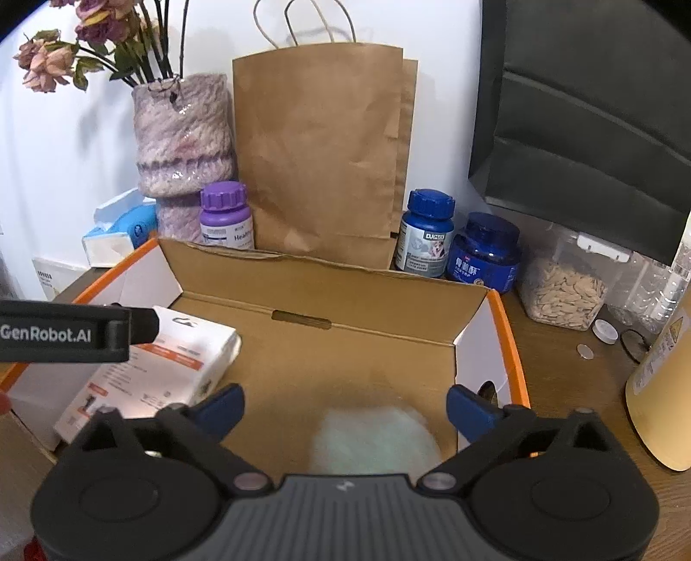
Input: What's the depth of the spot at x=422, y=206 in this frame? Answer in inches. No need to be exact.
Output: 13 in.
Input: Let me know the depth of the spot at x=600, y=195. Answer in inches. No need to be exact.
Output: 8 in.
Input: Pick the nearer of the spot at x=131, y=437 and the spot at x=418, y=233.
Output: The spot at x=131, y=437.
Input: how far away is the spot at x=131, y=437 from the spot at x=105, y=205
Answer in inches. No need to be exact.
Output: 16 in.
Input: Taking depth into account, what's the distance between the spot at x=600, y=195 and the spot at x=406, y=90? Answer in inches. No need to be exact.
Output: 9 in.
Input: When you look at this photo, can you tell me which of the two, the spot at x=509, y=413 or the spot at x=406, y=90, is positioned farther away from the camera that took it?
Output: The spot at x=406, y=90.
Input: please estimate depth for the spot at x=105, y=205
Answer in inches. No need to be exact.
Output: 13 in.
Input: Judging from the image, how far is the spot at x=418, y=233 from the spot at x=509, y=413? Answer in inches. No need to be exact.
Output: 11 in.
